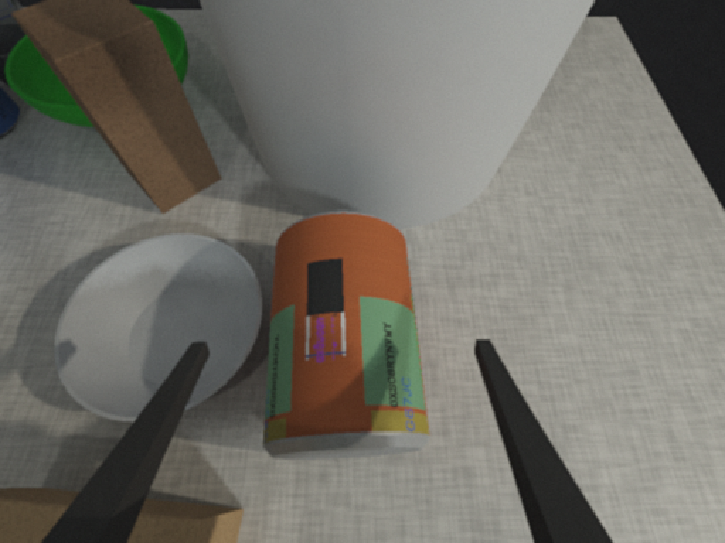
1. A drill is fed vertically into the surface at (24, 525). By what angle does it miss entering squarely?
0°.
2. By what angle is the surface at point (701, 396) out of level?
0°.
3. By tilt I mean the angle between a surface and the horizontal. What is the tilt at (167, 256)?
53°.
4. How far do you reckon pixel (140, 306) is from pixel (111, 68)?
131mm.
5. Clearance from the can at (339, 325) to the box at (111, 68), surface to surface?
102mm.
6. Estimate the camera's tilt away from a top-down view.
28°.
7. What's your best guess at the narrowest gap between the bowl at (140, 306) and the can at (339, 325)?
8mm.
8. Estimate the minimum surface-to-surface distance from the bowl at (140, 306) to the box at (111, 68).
42mm.
